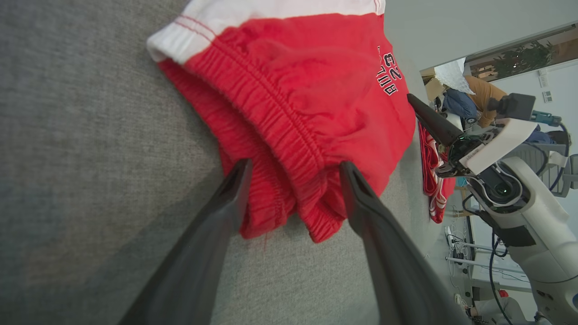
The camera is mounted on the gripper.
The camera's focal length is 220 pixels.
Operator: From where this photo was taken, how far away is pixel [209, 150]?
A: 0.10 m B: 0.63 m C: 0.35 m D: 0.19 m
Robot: A
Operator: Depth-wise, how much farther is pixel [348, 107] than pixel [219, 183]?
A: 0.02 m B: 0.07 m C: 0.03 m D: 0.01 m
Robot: C
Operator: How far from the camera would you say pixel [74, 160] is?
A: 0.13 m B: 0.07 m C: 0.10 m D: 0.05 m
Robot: B
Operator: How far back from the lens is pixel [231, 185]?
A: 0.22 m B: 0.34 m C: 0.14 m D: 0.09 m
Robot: D
